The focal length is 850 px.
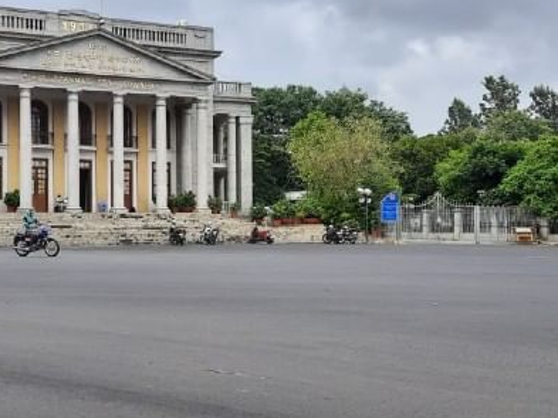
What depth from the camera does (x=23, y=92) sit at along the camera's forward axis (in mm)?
36084

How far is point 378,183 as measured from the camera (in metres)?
45.0

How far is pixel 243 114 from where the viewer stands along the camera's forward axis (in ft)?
150

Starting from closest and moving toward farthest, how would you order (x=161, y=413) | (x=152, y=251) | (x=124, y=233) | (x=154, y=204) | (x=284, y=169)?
1. (x=161, y=413)
2. (x=152, y=251)
3. (x=124, y=233)
4. (x=154, y=204)
5. (x=284, y=169)

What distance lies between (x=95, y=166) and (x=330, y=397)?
36398 millimetres

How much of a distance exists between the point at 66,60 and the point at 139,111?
5716 mm

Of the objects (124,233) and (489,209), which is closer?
(124,233)

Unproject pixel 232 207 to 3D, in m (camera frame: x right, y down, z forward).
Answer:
(-2.23, -0.07, 39.98)

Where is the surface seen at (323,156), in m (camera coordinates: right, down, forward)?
(2.33, -2.83, 45.95)

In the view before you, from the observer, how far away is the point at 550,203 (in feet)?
135

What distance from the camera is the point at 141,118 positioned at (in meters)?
41.8

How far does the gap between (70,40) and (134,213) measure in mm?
8233

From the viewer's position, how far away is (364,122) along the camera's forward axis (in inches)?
1940

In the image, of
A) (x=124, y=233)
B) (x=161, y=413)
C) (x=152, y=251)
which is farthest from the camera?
(x=124, y=233)

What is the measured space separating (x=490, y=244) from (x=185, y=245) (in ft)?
49.0

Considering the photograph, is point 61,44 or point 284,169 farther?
point 284,169

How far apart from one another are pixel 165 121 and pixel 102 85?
12.1 feet

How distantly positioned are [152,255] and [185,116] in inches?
784

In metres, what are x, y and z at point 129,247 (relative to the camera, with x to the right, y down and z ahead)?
(-5.35, 1.38, 30.07)

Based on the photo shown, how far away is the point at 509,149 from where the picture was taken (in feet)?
150

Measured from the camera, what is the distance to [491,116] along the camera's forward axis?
74927mm

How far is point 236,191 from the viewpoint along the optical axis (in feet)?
149
